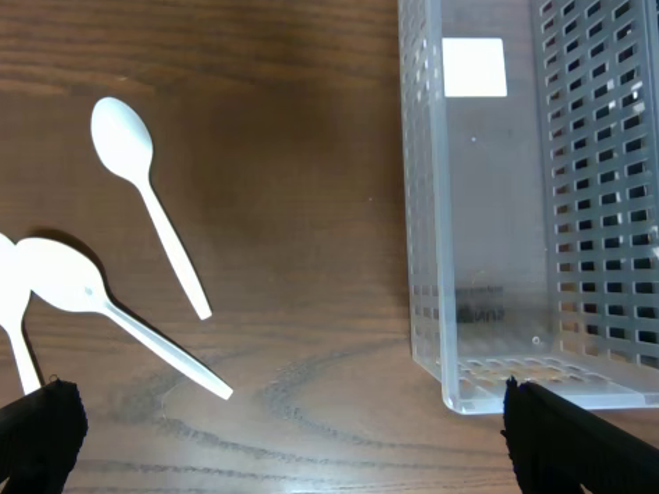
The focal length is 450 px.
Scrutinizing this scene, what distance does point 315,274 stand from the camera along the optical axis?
0.314 meters

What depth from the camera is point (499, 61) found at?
345 millimetres

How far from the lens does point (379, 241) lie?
323 mm

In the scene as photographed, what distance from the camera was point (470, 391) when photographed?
0.244 m

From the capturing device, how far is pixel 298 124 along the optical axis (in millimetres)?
320

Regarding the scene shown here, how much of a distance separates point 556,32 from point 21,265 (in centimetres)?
39.9

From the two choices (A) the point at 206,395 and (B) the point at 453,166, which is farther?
(B) the point at 453,166

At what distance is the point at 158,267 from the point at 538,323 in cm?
26.9

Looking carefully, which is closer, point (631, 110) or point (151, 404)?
point (631, 110)

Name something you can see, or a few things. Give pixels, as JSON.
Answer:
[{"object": "clear container", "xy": [537, 205]}]

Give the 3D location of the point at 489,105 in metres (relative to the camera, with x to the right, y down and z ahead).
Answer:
(0.116, -0.104, 0.341)

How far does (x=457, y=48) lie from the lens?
0.341 meters

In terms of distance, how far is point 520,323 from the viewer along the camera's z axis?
0.332 metres

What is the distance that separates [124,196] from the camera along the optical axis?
29.7 centimetres

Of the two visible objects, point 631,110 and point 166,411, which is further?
point 166,411

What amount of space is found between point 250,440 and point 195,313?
0.092 meters

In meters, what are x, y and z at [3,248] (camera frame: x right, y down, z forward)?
(-0.217, 0.001, 0.281)

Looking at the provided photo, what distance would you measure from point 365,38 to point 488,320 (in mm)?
222
